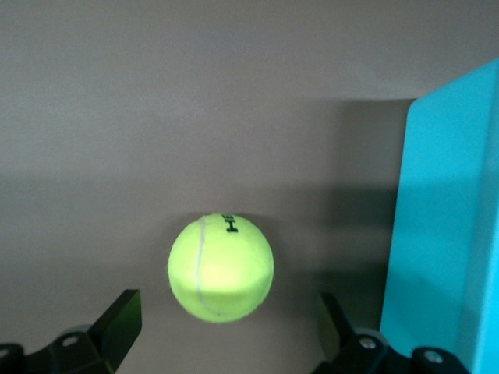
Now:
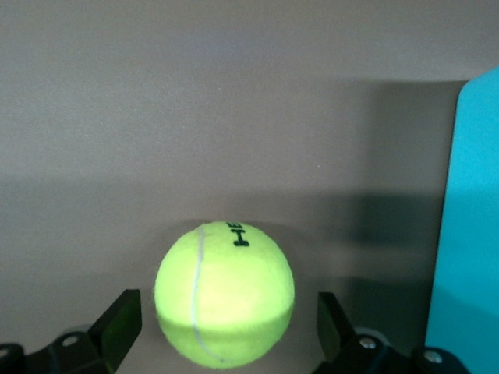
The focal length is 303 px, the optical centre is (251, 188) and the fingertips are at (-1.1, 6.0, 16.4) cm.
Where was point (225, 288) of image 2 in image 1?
[220, 262]
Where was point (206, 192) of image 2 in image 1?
[206, 190]
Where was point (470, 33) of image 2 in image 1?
[417, 61]
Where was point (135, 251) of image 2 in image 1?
[150, 237]
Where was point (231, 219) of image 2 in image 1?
[225, 212]
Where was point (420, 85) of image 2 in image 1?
[377, 102]
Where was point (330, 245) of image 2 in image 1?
[306, 232]
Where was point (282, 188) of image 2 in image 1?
[267, 187]
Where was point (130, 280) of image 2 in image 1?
[146, 261]
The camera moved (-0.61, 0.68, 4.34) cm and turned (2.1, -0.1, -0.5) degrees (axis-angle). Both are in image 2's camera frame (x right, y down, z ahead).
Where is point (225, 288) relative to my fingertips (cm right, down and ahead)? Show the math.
Same point in image 1: (220, 262)
Lens distortion: small, but the shift is too small to rely on once the turn is undone
Depth ~ 11.7 cm
Right of the camera = (x - centre x) * depth / focal length = (225 - 251) * 11.7 / 303 = -1.0 cm
Down from the camera = (y - centre y) * depth / focal length = (288 - 188) * 11.7 / 303 = 3.9 cm
Offset = (right, down, depth) - fingertips = (-1.0, 3.9, 11.7) - (-1.1, 6.0, 16.4) = (0.1, -2.1, -4.7) cm
Would the fingertips close on that exact spot? no
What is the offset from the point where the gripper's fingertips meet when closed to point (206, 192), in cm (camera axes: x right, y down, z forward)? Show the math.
Same point in image 1: (206, 190)
Lens distortion: small
Without the rotation = (206, 190) rotated by (-2.1, 0.1, 0.5) degrees = (206, 201)
Disparity in y = 201 - 192 = 9 px, too small to triangulate
Depth ~ 17.2 cm
Right of the camera = (x - centre x) * depth / focal length = (206 - 251) * 17.2 / 303 = -2.6 cm
Down from the camera = (y - centre y) * depth / focal length = (192 - 188) * 17.2 / 303 = 0.2 cm
Offset = (right, down, depth) - fingertips = (-2.6, 0.2, 17.2) - (-1.1, 6.0, 16.4) = (-1.5, -5.8, 0.8) cm
Would the fingertips close on that exact spot? no
